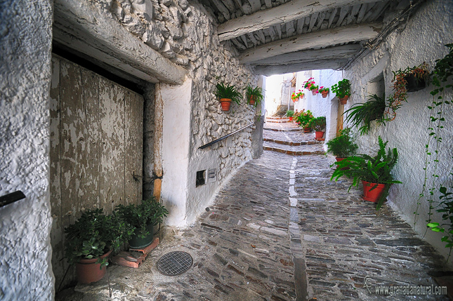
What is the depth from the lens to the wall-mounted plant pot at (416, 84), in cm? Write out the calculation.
Edges: (406, 83), (425, 83)
Real size across the line of sight ≈ 20.3 cm
Apparent size = 425 - 406 = 19 px
Focal length ≈ 180 px
Depth = focal length × real size / apparent size = 180 × 20.3 / 19 = 192.3 cm
